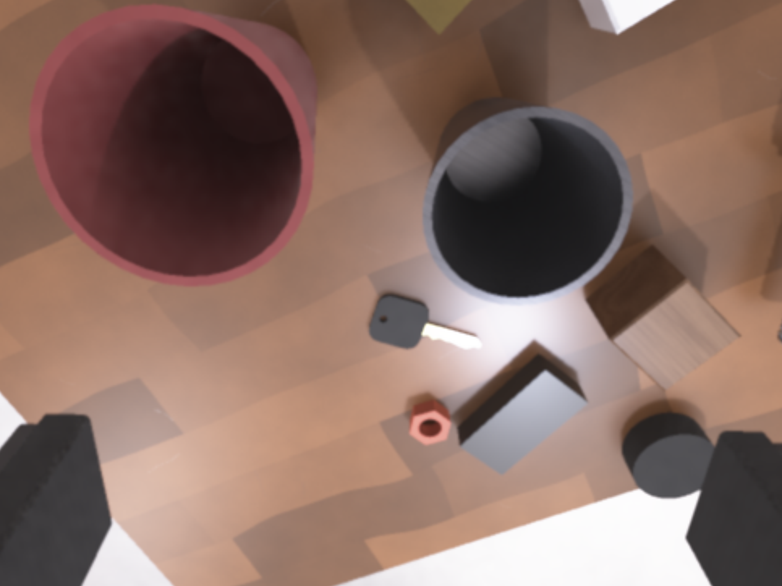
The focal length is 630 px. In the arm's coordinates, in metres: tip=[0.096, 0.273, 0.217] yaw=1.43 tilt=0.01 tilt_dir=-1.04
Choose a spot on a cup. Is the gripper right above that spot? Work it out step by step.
Cup: pixel (525, 201)
Spot straight below the gripper: (393, 159)
Gap right in the picture ≈ 0.056 m
Gap up in the picture ≈ -0.012 m
Picture right, in the arm's axes = (cos(yaw), sin(yaw)) = (cos(1.43), sin(1.43)) = (0.140, 0.990)
Picture up, in the arm's axes = (-sin(yaw), cos(yaw)) = (-0.990, 0.140)
Move = gap right · picture right + gap up · picture up = 0.056 · (0.140, 0.990) + (-0.012) · (-0.990, 0.140) = (0.020, 0.054) m
Target = tip + move = (0.096, 0.273) + (0.020, 0.054) = (0.116, 0.327) m
Distance to move = √(0.020² + 0.054²) = 0.058 m
Lined up (within 0.02 m)? 0.058 ≥ 0.02, so no
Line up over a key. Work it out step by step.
Key: pixel (410, 324)
Spot straight below the gripper: (393, 159)
Gap right in the picture ≈ 0.011 m
Gap up in the picture ≈ -0.079 m
Picture right, in the arm's axes = (cos(yaw), sin(yaw)) = (cos(1.43), sin(1.43)) = (0.140, 0.990)
Picture up, in the arm's axes = (-sin(yaw), cos(yaw)) = (-0.990, 0.140)
Move = gap right · picture right + gap up · picture up = 0.011 · (0.140, 0.990) + (-0.079) · (-0.990, 0.140) = (0.080, 0.000) m
Target = tip + move = (0.096, 0.273) + (0.080, 0.000) = (0.176, 0.273) m
Distance to move = √(0.080² + 0.000²) = 0.080 m
Already lined up (within 0.02 m)? 0.080 ≥ 0.02, so no
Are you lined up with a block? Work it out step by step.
Block: pixel (520, 415)
Spot straight below the gripper: (393, 159)
Gap right in the picture ≈ 0.068 m
Gap up in the picture ≈ -0.123 m
Picture right, in the arm's axes = (cos(yaw), sin(yaw)) = (cos(1.43), sin(1.43)) = (0.140, 0.990)
Picture up, in the arm's axes = (-sin(yaw), cos(yaw)) = (-0.990, 0.140)
Move = gap right · picture right + gap up · picture up = 0.068 · (0.140, 0.990) + (-0.123) · (-0.990, 0.140) = (0.131, 0.050) m
Target = tip + move = (0.096, 0.273) + (0.131, 0.050) = (0.227, 0.323) m
Distance to move = √(0.131² + 0.050²) = 0.140 m
Lined up (within 0.02 m)? 0.140 ≥ 0.02, so no
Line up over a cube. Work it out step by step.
Cube: pixel (659, 319)
Spot straight below the gripper: (393, 159)
Gap right in the picture ≈ 0.113 m
Gap up in the picture ≈ -0.054 m
Picture right, in the arm's axes = (cos(yaw), sin(yaw)) = (cos(1.43), sin(1.43)) = (0.140, 0.990)
Picture up, in the arm's axes = (-sin(yaw), cos(yaw)) = (-0.990, 0.140)
Move = gap right · picture right + gap up · picture up = 0.113 · (0.140, 0.990) + (-0.054) · (-0.990, 0.140) = (0.069, 0.104) m
Target = tip + move = (0.096, 0.273) + (0.069, 0.104) = (0.165, 0.377) m
Distance to move = √(0.069² + 0.104²) = 0.125 m
Already lined up (within 0.02 m)? 0.125 ≥ 0.02, so no
